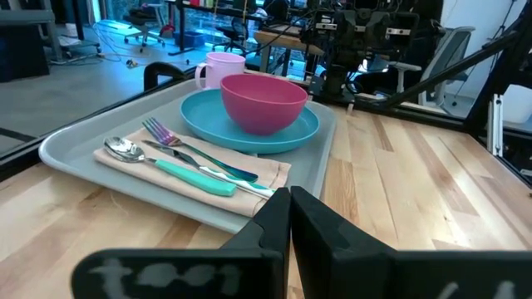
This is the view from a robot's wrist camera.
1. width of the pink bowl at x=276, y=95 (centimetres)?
12.8 centimetres
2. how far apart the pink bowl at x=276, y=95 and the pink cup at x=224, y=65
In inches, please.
6.8 inches
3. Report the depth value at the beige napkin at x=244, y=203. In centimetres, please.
31.1 centimetres
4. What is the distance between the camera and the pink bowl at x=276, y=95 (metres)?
0.512 metres
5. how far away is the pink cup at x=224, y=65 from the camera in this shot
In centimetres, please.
60.5 centimetres
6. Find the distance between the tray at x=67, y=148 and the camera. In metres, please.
0.348 metres
